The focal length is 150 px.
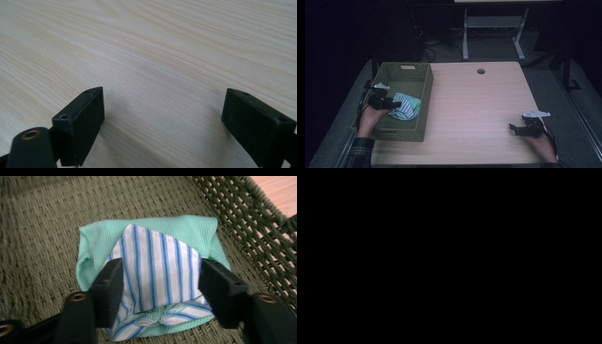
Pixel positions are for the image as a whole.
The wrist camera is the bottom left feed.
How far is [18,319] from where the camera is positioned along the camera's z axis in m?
0.14

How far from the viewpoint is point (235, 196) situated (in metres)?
0.17

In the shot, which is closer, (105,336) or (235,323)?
(235,323)

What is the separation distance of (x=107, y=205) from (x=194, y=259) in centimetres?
14.1

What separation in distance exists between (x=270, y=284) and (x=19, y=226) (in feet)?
1.06

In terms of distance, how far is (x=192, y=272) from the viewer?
151mm

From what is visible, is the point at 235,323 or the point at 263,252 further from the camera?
the point at 263,252

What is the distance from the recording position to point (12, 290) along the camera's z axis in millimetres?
142

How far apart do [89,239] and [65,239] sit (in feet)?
0.13

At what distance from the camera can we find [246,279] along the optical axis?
0.19 m

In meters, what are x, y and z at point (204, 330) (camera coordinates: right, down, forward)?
(0.063, 0.079, 0.166)

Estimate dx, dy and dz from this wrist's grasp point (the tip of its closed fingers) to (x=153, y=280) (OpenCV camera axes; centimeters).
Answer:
(-0.5, 1.4, 3.6)

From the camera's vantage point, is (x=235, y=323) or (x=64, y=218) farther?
(x=64, y=218)

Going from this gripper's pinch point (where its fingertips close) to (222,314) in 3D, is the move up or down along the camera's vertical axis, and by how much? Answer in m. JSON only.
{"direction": "down", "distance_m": 0.021}

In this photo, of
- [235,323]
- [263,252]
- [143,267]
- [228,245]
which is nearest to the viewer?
[235,323]

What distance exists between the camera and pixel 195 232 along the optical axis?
0.566 feet

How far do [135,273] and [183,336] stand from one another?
8.8 centimetres

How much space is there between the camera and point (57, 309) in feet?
0.54

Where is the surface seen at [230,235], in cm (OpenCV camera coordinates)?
(11.2, -3.2, 20.4)

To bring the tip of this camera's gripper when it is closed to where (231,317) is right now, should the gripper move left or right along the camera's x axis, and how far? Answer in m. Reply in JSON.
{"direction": "right", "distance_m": 0.029}

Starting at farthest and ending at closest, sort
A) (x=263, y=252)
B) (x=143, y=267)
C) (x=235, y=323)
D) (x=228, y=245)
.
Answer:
(x=228, y=245) → (x=263, y=252) → (x=143, y=267) → (x=235, y=323)

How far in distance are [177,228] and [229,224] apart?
0.272 ft

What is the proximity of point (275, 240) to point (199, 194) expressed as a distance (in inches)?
4.68

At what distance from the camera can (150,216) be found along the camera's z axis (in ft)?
0.69

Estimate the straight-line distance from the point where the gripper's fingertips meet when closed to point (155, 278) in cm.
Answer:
3.8

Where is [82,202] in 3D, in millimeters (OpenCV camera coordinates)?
(-92, -79, 211)

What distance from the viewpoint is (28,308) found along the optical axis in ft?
0.49
